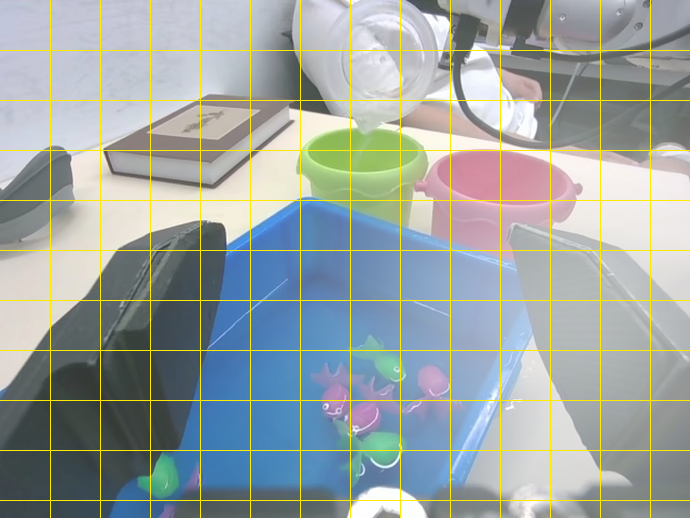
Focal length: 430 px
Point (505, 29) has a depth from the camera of 31 cm.
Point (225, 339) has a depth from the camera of 29 cm.
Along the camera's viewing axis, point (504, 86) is 92 cm out.
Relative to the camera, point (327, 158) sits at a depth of 39 cm.
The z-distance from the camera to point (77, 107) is 62 cm.
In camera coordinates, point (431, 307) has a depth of 30 cm.
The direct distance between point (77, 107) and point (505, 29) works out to 60 cm.
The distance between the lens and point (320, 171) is 33 cm.
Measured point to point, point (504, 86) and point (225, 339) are 87 cm apart.
